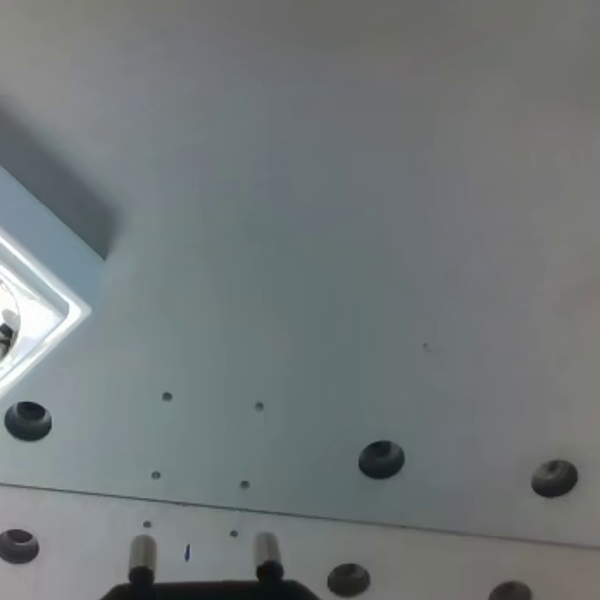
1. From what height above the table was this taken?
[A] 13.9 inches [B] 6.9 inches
[A] 13.9 inches
